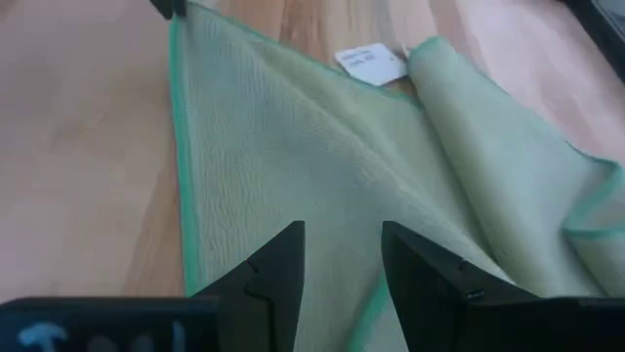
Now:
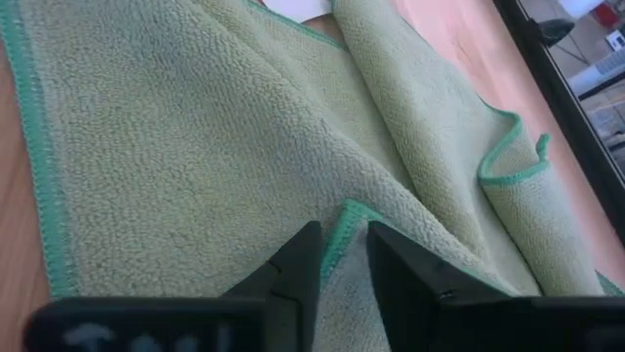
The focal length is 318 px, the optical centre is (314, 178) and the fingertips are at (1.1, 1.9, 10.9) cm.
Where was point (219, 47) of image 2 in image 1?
[308, 116]
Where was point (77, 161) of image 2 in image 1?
[207, 201]
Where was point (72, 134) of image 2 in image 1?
[205, 181]
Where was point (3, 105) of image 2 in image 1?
[169, 163]
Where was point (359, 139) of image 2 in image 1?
[430, 189]
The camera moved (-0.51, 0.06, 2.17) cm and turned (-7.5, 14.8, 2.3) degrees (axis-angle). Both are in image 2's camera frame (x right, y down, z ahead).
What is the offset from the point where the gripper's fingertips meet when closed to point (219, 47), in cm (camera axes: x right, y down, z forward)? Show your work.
Same point in image 1: (308, 116)
Lens distortion: small
Without the rotation = (308, 116) rotated by (7.5, -14.8, -2.3) degrees = (218, 70)
Parallax in y = 70 - 47 = 23 px
Pixels from centre = 70 - 178 = -108 px
Depth = (focal length × move down - pixels from centre × move ahead) / parallax = (318 × 0.06 - (-108) × 2.17) / 23 = (19.08 - (-234.36)) / 23 = 253.44 / 23 = 11.0 cm
Right of the camera = (x - centre x) × depth / focal length = (219 - 314) × 11.0 / 318 = -3.3 cm
Down from the camera = (y - centre y) × depth / focal length = (47 - 178) × 11.0 / 318 = -4.5 cm
Offset = (right, down, depth) - fingertips = (-3.3, -4.5, 11.0) - (1.1, 1.9, 10.9) = (-4.4, -6.4, 0.1) cm
Between the fingers? no
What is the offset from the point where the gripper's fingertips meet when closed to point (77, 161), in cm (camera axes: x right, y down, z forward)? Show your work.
Same point in image 1: (207, 201)
Lens distortion: small, but there's too little parallax to triangulate reliably
Estimated depth ≈ 9.2 cm
Right of the camera = (x - centre x) × depth / focal length = (77 - 314) × 9.2 / 318 = -6.9 cm
Down from the camera = (y - centre y) × depth / focal length = (161 - 178) × 9.2 / 318 = -0.5 cm
Offset = (right, down, depth) - fingertips = (-6.9, -0.5, 9.2) - (1.1, 1.9, 10.9) = (-8.0, -2.4, -1.7) cm
Between the fingers? no
